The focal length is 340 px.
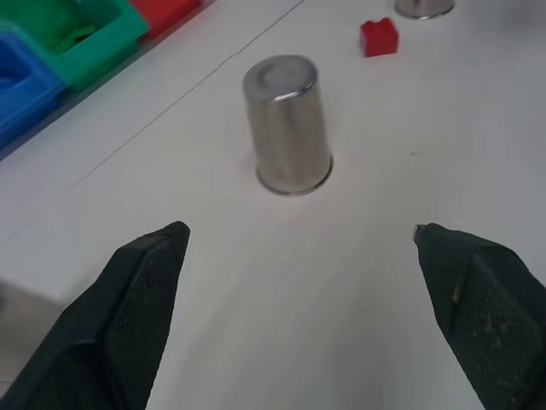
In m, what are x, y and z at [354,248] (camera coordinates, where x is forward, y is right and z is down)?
(0.214, 0.051, 0.027)

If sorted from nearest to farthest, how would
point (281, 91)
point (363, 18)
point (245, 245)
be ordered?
1. point (281, 91)
2. point (245, 245)
3. point (363, 18)

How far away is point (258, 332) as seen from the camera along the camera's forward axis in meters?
0.194

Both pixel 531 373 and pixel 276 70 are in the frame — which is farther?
pixel 276 70

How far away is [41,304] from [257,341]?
11.2 cm

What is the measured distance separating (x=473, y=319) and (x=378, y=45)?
1.007 ft

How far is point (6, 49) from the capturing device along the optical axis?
1.111 feet

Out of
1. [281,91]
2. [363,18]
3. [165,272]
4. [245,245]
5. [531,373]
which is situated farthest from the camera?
[363,18]

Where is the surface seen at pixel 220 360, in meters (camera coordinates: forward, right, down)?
(0.186, -0.029, 0.086)

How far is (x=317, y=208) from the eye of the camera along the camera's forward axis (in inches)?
9.37

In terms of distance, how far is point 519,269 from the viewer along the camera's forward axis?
0.218ft

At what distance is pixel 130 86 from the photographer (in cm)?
37.2

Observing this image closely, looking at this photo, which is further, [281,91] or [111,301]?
[281,91]

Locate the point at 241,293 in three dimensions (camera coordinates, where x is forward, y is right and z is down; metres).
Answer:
(0.211, -0.020, 0.054)

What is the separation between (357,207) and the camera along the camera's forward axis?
0.763 ft

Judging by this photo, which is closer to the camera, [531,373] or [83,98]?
[531,373]

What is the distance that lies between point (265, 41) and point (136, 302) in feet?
1.220

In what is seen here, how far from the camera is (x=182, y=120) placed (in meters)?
0.323

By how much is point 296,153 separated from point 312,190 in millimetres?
39

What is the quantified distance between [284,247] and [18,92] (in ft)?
1.032

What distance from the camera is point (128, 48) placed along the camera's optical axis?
0.399 metres

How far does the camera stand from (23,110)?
13.09 inches

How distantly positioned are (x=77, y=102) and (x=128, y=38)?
0.094m
